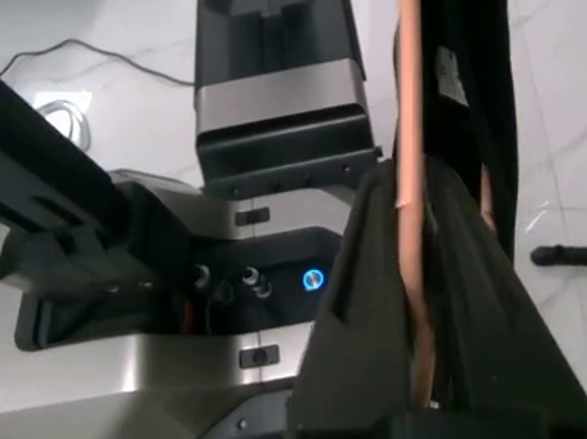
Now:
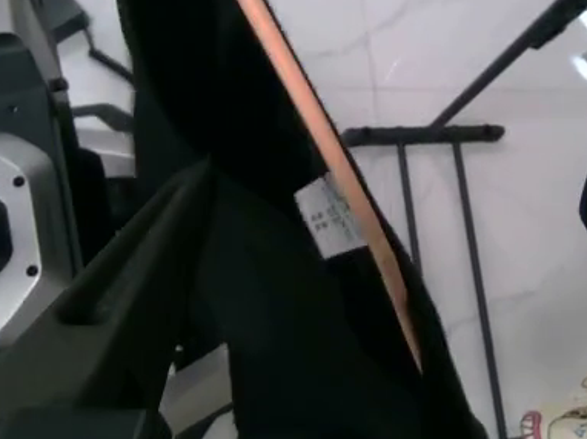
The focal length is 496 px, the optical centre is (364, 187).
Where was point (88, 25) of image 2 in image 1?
hidden
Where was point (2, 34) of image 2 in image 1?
[350, 105]
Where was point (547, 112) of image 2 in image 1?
out of view
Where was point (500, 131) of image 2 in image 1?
out of view
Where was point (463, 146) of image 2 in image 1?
out of view
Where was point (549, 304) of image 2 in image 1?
out of view
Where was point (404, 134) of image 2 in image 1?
out of view
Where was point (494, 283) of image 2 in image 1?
out of view
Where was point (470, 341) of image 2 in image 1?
out of view
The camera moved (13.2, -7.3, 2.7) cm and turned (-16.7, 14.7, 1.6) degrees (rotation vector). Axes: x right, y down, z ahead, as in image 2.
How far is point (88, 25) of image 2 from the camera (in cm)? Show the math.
Same point in image 1: hidden, so can't triangulate
Depth ≈ 103.2 cm
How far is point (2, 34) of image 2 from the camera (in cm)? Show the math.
Same point in image 1: (350, 105)
Lens distortion: too large to triangulate
Depth ≈ 32.7 cm
